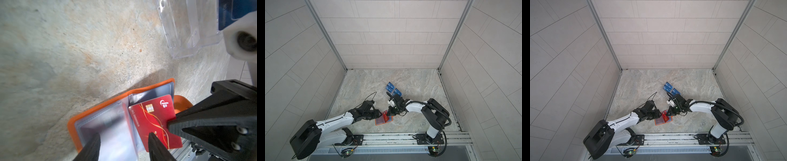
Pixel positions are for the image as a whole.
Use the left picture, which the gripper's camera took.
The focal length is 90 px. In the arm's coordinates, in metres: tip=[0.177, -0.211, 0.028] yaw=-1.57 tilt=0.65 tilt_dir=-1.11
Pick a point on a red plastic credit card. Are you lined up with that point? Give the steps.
Red plastic credit card: pixel (153, 118)
Where the gripper would land if lowered vertically: (115, 129)
Offset right in the picture ≈ 0.046 m
Offset up in the picture ≈ 0.007 m
Picture right, in the arm's axes = (cos(yaw), sin(yaw)) = (cos(-1.57), sin(-1.57)) = (0.001, -1.000)
Picture up, in the arm's axes = (-sin(yaw), cos(yaw)) = (1.000, 0.001)
Move = offset right × picture right + offset up × picture up = 0.046 × (0.001, -1.000) + 0.007 × (1.000, 0.001) = (0.007, -0.046) m
New position = tip + move = (0.177, -0.211) + (0.007, -0.046) = (0.184, -0.257) m
Distance to move = √(0.007² + (-0.046)²) = 0.047 m
Lined up (within 0.02 m)? 0.047 ≥ 0.02, so no
